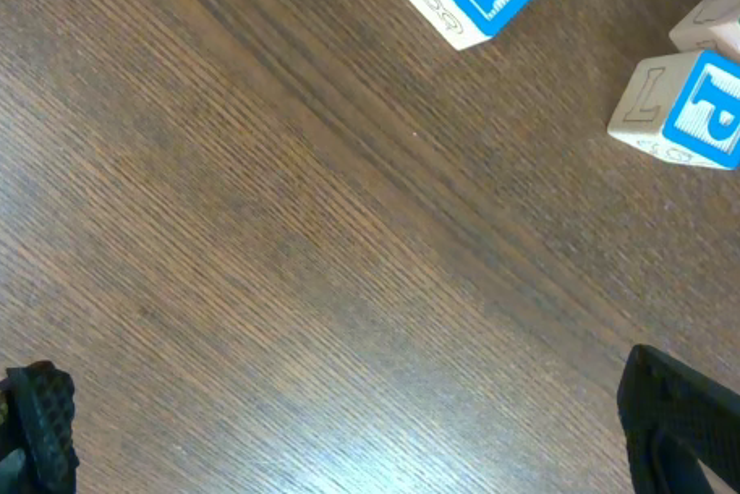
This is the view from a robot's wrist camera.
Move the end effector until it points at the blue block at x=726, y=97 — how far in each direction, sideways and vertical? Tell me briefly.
Roughly 12.7 cm right and 2.9 cm up.

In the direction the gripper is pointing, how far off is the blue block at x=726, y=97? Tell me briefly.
Around 9.4 cm forward.

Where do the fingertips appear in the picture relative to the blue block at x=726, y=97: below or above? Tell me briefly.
The fingertips appear below the blue block at x=726, y=97 in the picture.

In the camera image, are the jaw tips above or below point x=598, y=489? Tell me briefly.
The jaw tips appear above point x=598, y=489 in the camera image.

